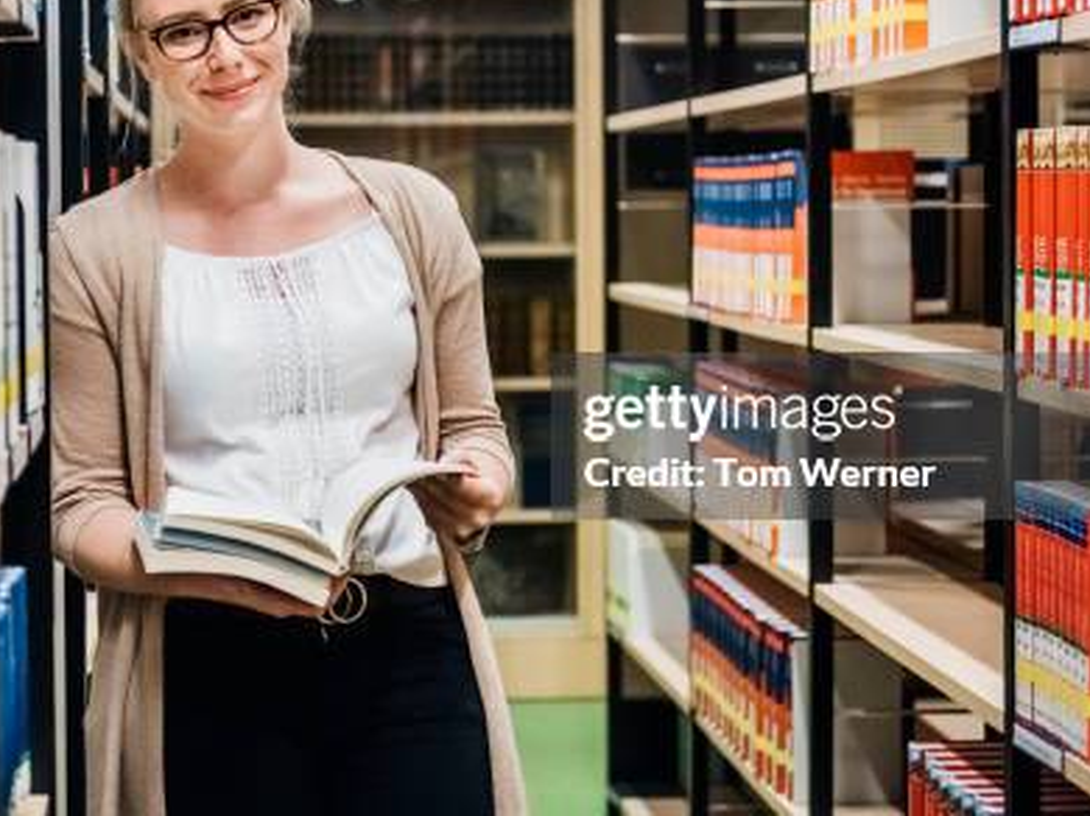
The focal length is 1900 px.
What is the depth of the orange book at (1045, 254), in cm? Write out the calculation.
Endpoints: (1044, 129), (1044, 353)
True size ≈ 27.0 cm
Size in the image = 353 - 129 = 224 px
Depth = focal length × true size / size in the image = 1900 × 27.0 / 224 = 229.0 cm
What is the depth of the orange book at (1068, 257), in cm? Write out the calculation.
Endpoints: (1071, 128), (1071, 361)
True size ≈ 27.4 cm
Size in the image = 361 - 128 = 233 px
Depth = focal length × true size / size in the image = 1900 × 27.4 / 233 = 223.4 cm
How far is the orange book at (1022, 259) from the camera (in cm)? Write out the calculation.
Endpoints: (1024, 129), (1022, 360)
True size ≈ 28.5 cm
Size in the image = √((1024 - 1022)² + (360 - 129)²) = 231 px
Depth = focal length × true size / size in the image = 1900 × 28.5 / 231 = 234.4 cm
